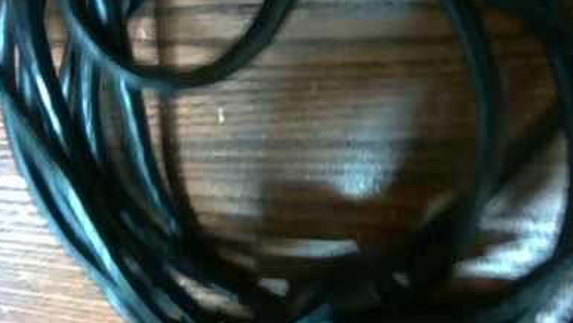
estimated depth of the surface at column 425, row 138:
9 cm.
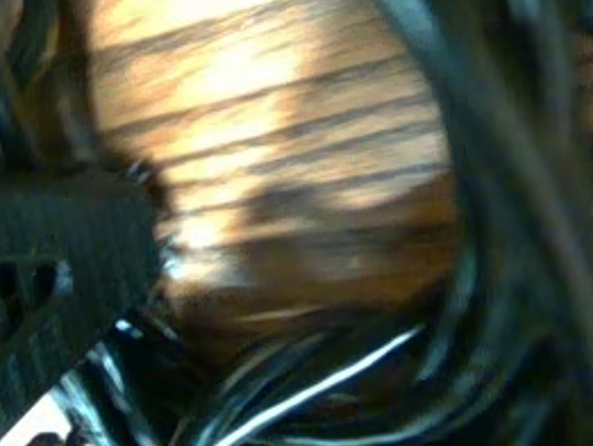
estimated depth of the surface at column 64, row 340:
10 cm.
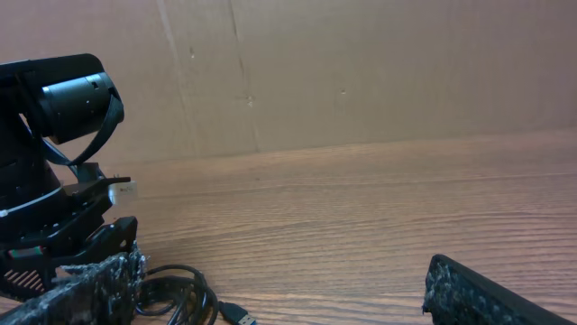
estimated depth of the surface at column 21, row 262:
22 cm.
